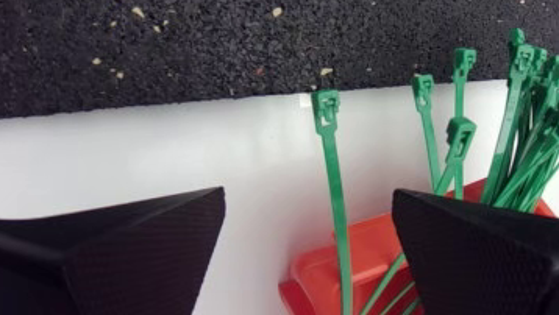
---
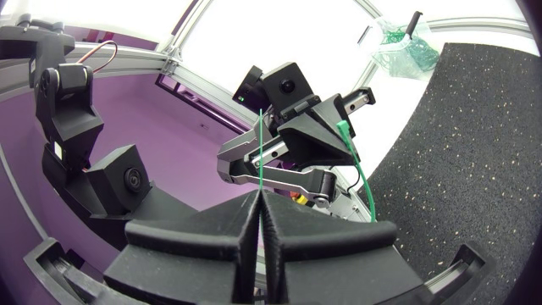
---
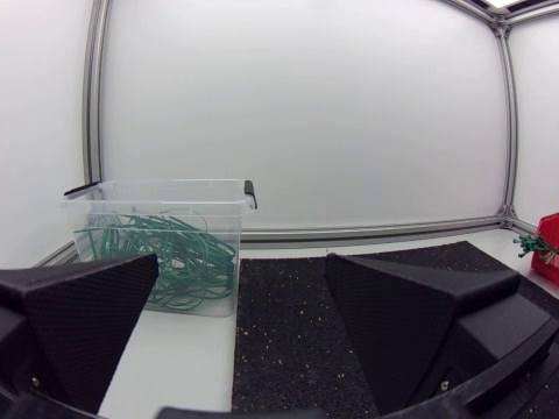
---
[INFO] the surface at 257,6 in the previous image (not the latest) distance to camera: 25.4 inches.
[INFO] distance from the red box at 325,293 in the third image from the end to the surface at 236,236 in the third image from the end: 2.9 inches.
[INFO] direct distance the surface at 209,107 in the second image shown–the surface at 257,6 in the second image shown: 94.3 inches.
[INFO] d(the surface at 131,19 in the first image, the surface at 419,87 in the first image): 4.9 inches.
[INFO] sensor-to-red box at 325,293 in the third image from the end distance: 5.2 inches.
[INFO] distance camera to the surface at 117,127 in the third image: 21.4 inches.
